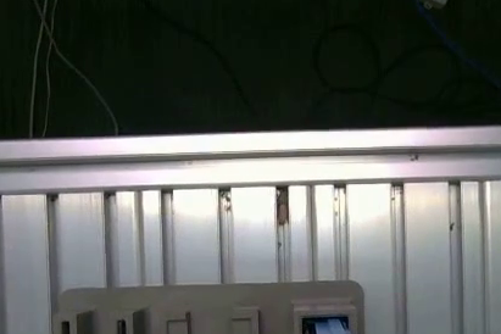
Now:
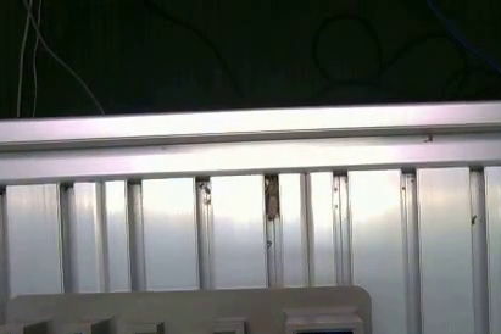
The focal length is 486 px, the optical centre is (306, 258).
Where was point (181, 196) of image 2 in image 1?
[206, 204]
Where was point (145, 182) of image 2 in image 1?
[176, 191]
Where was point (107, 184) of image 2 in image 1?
[144, 193]
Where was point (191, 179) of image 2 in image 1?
[215, 190]
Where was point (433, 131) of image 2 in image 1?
[418, 150]
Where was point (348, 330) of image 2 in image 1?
[344, 316]
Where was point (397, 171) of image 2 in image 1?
[388, 184]
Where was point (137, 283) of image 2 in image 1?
[168, 278]
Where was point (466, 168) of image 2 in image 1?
[445, 183]
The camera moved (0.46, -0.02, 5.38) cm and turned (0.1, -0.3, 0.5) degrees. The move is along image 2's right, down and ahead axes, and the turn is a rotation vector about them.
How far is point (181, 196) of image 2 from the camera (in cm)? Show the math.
Same point in image 1: (206, 204)
Lens distortion: small
Without the rotation = (206, 204) rotated by (-0.1, 0.3, -0.5) degrees = (208, 206)
Disparity in x = 208 − 181 = 27 px
Pixels from centre = 208 − 306 = -98 px
Depth = (focal length × move right − pixels from centre × move ahead) ÷ disparity = (486 × 0.46 − (-98) × 5.38) ÷ 27 = (223.56 − (-527.24)) ÷ 27 = 750.8 ÷ 27 = 27.8 cm
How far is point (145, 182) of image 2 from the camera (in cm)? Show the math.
Same point in image 1: (176, 191)
Lens distortion: small
Without the rotation = (176, 191) rotated by (-0.1, 0.3, -0.5) degrees = (178, 193)
Disparity in x = 178 − 145 = 33 px
Pixels from centre = 178 − 306 = -128 px
Depth = (focal length × move right − pixels from centre × move ahead) ÷ disparity = (486 × 0.46 − (-128) × 5.38) ÷ 33 = (223.56 − (-688.64)) ÷ 33 = 912.2 ÷ 33 = 27.6 cm
